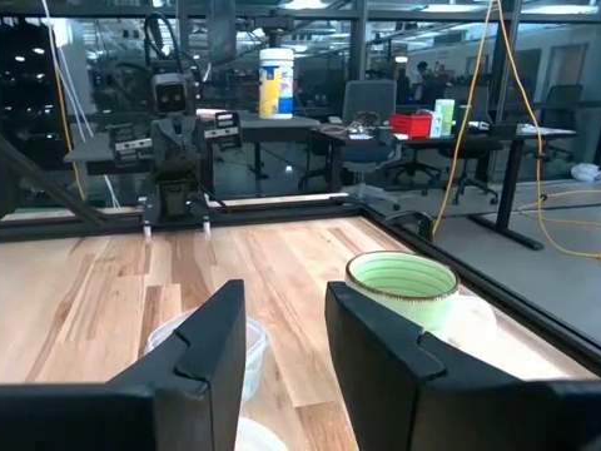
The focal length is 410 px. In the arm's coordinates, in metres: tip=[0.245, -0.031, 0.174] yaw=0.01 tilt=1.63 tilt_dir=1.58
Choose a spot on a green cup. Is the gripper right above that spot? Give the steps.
Green cup: at (401, 282)
Where the gripper would land: below the picture
Error right in the picture ~ 0.120 m
Error up in the picture ~ 0.240 m
Picture right, in the arm's axes = (cos(yaw), sin(yaw)) = (cos(0.01), sin(0.01)) = (1.000, 0.010)
Picture up, in the arm's axes = (-sin(yaw), cos(yaw)) = (-0.010, 1.000)
Move = error right * picture right + error up * picture up = 0.120 * (1.000, 0.010) + 0.240 * (-0.010, 1.000) = (0.118, 0.241) m
New position = tip + move = (0.245, -0.031) + (0.118, 0.241) = (0.363, 0.210) m
Distance to move = sqrt(0.118**2 + 0.241**2) = 0.268 m
Lined up (within 0.02 m)? 0.268 >= 0.02, so no
